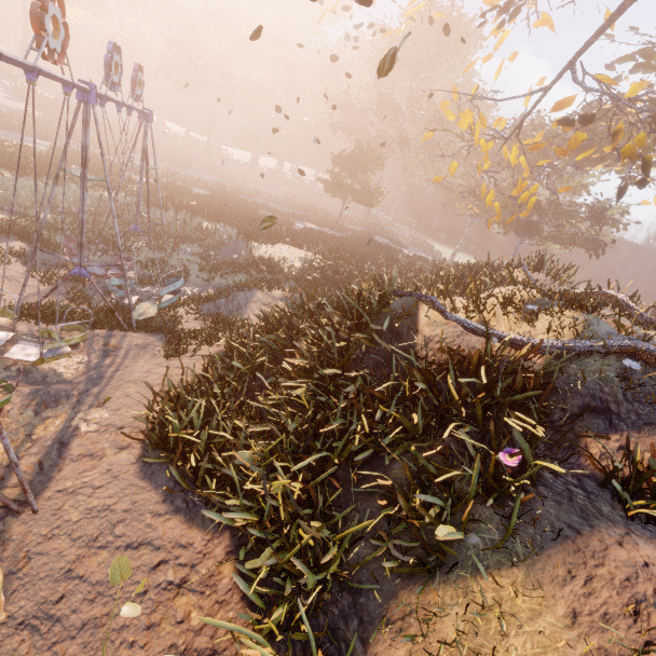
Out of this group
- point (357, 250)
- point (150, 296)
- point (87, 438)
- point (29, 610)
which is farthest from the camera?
point (357, 250)

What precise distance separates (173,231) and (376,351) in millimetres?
19003

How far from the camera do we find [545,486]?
5.13m

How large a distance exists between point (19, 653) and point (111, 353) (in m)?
6.65

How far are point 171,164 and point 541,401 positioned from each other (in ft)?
177

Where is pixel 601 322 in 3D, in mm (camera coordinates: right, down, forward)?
(5704, -132, 7317)

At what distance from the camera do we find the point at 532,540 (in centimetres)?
447

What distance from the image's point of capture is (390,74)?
156ft

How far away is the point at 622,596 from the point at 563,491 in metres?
1.44

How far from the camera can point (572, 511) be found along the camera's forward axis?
465 cm

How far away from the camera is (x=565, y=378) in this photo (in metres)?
6.45

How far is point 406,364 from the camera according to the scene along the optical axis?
20.2ft

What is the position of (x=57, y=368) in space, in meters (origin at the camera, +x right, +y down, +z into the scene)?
(-6.84, 1.02, 8.62)

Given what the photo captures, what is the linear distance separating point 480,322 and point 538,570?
17.6 ft

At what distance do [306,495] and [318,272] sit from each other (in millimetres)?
15261

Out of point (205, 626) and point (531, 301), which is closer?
point (205, 626)

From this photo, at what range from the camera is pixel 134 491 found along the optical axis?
20.1 feet

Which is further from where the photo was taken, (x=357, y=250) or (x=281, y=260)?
(x=357, y=250)

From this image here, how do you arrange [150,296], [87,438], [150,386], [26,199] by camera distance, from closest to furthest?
[87,438] → [150,386] → [150,296] → [26,199]

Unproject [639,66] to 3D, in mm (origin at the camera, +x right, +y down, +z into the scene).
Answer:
(19244, -16208, 21469)

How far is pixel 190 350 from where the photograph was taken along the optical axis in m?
10.3

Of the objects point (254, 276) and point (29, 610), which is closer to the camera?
point (29, 610)

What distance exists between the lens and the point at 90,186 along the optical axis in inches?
848
